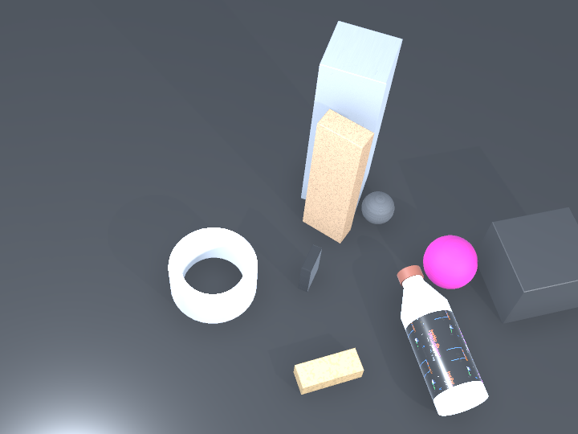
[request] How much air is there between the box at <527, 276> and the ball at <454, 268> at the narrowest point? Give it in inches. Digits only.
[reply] 0.6
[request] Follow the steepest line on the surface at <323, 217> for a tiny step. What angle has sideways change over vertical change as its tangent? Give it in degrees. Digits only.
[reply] 0
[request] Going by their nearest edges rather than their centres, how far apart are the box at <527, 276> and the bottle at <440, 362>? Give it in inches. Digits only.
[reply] 2.7
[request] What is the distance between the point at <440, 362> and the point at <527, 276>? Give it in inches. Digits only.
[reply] 5.8
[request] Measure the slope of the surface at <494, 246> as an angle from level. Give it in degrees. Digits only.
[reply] 90
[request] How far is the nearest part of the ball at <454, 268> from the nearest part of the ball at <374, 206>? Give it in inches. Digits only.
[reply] 2.5
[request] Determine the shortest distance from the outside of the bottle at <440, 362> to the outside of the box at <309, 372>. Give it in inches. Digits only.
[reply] 2.5
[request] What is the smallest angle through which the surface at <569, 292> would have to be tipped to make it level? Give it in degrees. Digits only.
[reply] 90
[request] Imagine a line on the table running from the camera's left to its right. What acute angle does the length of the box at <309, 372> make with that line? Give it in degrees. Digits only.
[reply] 18
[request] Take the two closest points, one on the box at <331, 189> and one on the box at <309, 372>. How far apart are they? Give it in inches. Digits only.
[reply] 6.1
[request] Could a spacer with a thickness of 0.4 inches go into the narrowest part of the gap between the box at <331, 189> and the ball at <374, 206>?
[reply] yes
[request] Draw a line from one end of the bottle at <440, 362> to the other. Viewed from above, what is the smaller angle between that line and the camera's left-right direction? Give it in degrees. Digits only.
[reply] 74
